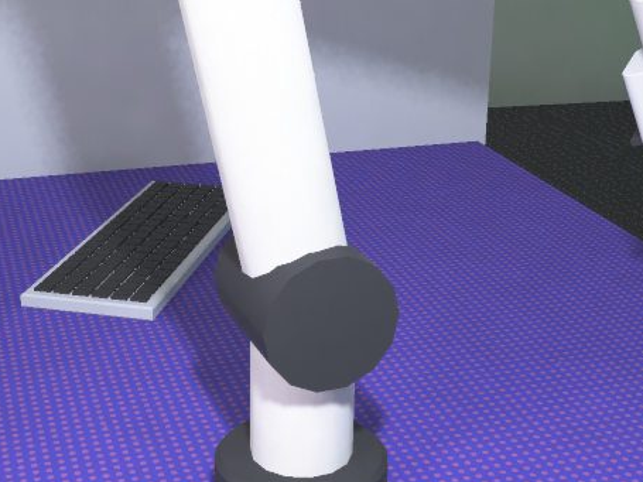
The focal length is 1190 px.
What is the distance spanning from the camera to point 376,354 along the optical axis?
0.745 m

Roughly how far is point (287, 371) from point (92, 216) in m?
0.671

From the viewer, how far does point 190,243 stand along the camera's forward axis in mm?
1221

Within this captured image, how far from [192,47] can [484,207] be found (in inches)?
30.17

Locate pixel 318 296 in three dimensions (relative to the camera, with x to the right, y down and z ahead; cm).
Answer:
(-0.2, 3.3, 71.5)

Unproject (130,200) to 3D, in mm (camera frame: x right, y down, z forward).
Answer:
(-219, -47, 1357)

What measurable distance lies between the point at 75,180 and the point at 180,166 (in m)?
0.139

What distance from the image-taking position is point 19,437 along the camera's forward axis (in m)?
0.884

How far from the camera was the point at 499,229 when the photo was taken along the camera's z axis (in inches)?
52.20

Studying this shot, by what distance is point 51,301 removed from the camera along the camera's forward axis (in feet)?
3.593

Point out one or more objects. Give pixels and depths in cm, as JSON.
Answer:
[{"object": "keyboard", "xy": [137, 255], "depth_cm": 118.8}]

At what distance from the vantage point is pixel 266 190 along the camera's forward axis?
2.295 ft

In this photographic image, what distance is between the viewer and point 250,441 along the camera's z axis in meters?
0.805

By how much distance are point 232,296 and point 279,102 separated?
145 mm

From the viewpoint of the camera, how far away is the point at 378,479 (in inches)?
30.79
